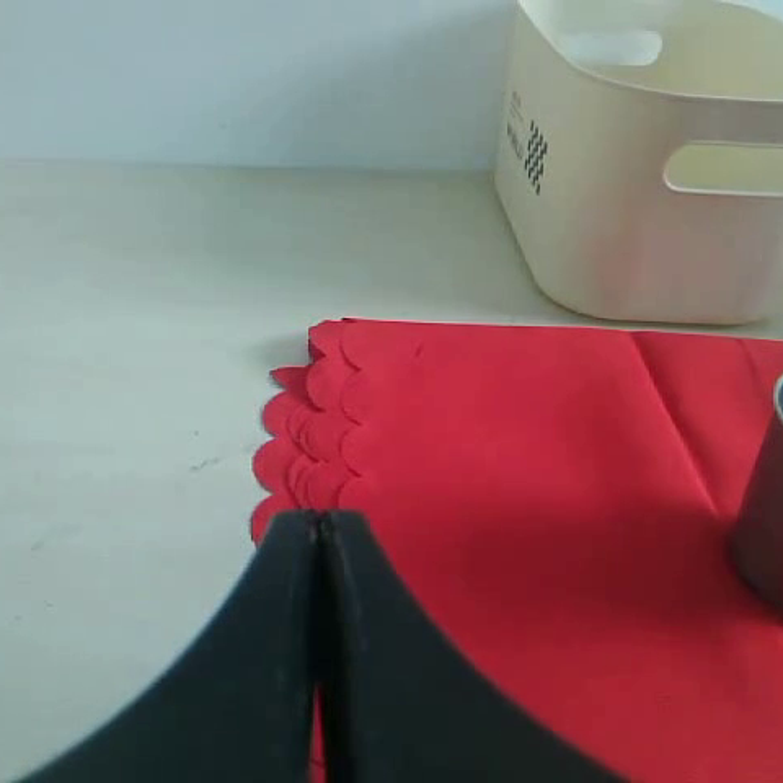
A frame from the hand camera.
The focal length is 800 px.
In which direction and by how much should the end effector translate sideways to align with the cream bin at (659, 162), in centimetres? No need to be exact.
Right: 18 centimetres.
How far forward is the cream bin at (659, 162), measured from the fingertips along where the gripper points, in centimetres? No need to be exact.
Approx. 33 centimetres.
